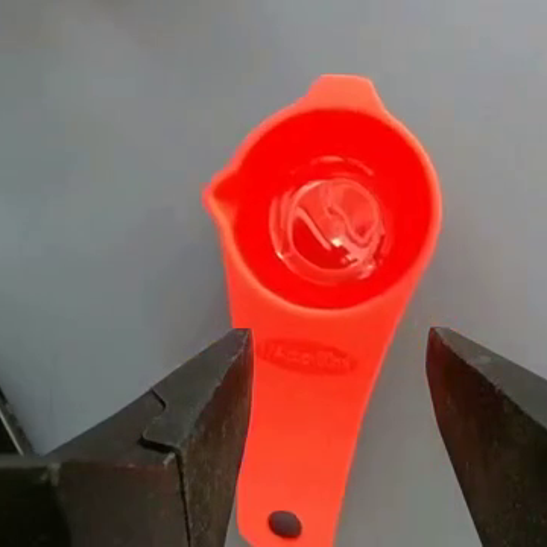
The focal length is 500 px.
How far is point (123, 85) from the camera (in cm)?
19.0
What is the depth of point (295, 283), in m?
0.136
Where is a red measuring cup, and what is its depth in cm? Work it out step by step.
Location: (324, 195)
Edges: (310, 89), (350, 462)
Size in the image = sqrt((350 - 310)^2 + (462 - 89)^2) = 375 px
True size ≈ 10.3 cm
Distance = focal length * true size / size in the image = 500 * 10.3 / 375 = 13.7 cm
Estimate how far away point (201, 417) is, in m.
0.068
